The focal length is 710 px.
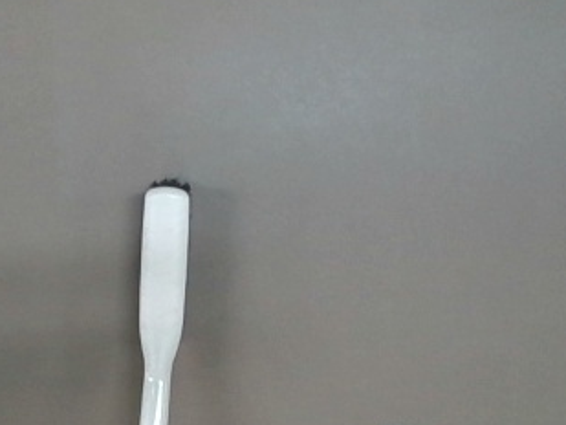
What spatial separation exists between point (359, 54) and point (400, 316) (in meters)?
0.242

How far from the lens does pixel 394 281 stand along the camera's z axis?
66.5 cm

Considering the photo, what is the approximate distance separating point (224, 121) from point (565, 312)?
0.360 metres

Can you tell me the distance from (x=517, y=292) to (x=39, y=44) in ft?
1.616

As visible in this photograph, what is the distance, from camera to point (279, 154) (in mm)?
647

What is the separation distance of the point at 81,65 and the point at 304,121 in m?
0.209

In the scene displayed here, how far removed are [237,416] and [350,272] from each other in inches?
6.69

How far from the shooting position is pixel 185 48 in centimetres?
63.1

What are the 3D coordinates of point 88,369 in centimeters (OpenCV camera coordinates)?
(-17.9, 14.4, 64.5)

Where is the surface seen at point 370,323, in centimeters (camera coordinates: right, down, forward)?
(7.9, 10.1, 66.6)

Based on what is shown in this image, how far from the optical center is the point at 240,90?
2.097 feet

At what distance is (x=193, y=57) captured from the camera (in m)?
0.633

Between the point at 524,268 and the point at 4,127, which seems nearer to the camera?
the point at 4,127

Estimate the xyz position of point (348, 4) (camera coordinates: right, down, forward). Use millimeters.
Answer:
(59, -189, 643)

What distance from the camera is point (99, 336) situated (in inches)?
25.35

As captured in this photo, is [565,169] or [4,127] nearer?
[4,127]

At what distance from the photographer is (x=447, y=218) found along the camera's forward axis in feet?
2.185

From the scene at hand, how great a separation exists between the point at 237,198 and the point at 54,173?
0.168 metres

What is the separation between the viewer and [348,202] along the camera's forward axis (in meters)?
0.656

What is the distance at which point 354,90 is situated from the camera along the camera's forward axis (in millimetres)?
649

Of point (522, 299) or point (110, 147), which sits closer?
point (110, 147)
